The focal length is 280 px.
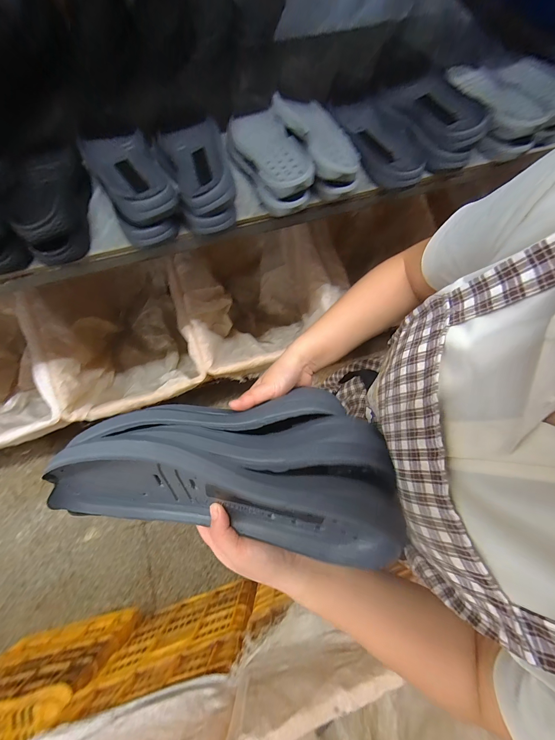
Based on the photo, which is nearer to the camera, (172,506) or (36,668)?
(172,506)

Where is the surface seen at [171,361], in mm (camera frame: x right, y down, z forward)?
(-446, -37, 1163)

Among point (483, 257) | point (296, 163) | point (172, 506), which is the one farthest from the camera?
point (296, 163)

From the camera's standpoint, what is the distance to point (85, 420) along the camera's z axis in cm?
88.4

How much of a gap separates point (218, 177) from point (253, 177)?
3.30 inches

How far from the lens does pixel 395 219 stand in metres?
1.138

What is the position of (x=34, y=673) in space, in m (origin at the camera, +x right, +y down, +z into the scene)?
(-0.713, 0.891, 0.815)

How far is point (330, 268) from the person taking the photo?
3.117 feet

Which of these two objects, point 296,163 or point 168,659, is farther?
point 168,659

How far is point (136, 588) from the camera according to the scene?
1139mm

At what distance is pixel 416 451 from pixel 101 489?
0.926ft

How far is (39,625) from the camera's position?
108.0 centimetres

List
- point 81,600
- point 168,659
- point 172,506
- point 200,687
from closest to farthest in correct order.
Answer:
1. point 172,506
2. point 200,687
3. point 168,659
4. point 81,600

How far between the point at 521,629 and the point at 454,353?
0.527ft

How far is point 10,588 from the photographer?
112.2 cm

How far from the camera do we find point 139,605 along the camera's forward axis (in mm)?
1108

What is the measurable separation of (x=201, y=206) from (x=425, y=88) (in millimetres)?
547

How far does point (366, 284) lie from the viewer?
14.19 inches

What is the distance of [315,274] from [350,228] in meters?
0.405

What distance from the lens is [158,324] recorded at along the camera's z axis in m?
1.214

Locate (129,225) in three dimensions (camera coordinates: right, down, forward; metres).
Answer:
(-0.244, -0.239, 0.459)

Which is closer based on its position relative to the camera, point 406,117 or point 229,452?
point 229,452

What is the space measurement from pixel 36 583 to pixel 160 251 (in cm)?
145.8
